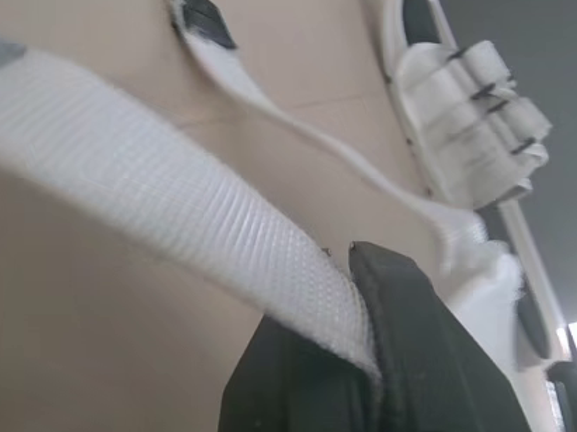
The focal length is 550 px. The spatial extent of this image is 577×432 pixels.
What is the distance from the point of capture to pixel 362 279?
0.239 feet

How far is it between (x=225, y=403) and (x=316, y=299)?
1.6 cm

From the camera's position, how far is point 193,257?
6.2cm

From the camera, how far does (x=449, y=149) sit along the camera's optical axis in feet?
1.191

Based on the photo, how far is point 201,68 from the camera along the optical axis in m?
0.181

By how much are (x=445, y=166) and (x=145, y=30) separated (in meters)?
0.245

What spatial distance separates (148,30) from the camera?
169 millimetres

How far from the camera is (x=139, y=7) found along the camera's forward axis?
0.557 feet

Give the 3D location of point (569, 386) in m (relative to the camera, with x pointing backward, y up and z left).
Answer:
(-0.241, -0.076, -0.125)

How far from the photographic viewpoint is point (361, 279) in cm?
7.3

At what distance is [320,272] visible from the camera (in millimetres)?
70

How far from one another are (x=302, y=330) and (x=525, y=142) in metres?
0.328

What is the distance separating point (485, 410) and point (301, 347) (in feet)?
0.070

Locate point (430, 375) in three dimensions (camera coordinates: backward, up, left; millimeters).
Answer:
(-60, -17, -16)

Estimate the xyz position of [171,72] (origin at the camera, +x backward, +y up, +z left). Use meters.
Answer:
(-0.171, 0.044, 0.035)

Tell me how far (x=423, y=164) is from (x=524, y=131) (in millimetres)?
66

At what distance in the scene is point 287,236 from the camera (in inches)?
2.77
